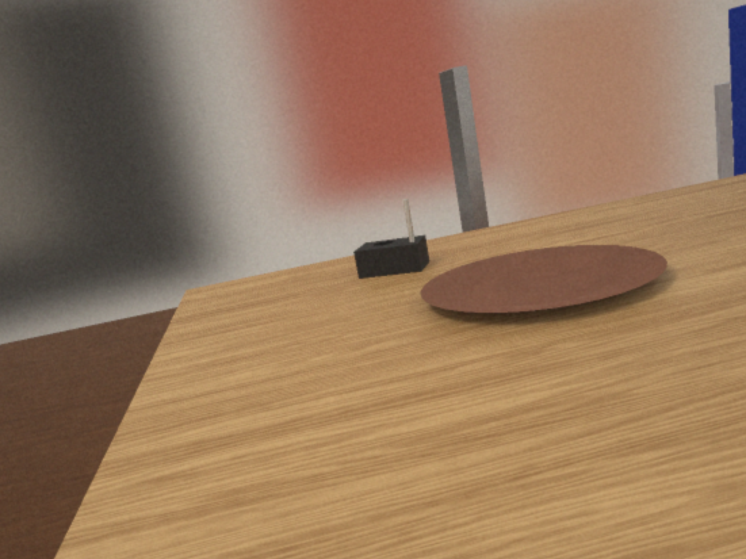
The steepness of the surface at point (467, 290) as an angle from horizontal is 15°.
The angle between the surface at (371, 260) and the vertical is 0°.
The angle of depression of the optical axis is 13°.
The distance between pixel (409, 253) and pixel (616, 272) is 29.3 centimetres.
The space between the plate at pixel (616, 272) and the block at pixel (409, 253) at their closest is 8.8 centimetres.
